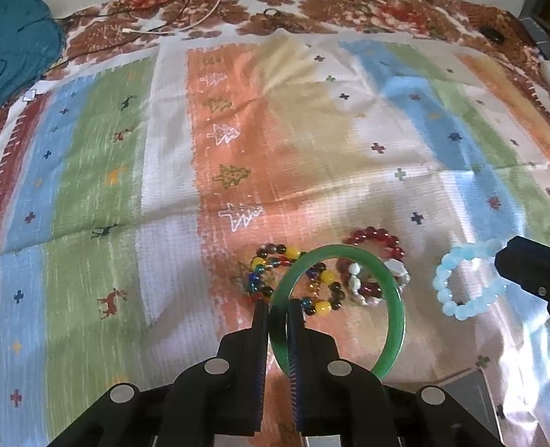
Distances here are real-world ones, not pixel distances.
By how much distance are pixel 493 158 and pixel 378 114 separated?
0.679ft

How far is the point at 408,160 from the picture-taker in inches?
14.13

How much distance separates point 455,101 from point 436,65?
15.2 centimetres

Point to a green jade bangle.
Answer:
(392,306)

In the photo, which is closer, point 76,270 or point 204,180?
point 76,270

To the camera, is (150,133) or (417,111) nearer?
(150,133)

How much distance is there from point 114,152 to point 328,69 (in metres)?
0.37

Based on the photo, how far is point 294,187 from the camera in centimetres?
32.6

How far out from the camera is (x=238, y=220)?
0.29 meters

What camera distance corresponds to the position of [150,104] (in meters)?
0.41

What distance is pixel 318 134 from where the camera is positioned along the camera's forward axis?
1.245ft

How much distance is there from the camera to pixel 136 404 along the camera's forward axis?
0.06 meters

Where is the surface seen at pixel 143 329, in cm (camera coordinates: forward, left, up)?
(23.7, 11.6, -9.2)

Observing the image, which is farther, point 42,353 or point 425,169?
point 425,169

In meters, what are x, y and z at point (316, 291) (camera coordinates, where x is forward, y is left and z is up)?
(0.272, -0.039, -0.063)

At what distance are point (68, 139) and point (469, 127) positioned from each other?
65.3 centimetres

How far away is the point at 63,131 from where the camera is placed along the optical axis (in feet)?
1.25

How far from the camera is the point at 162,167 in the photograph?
343 mm
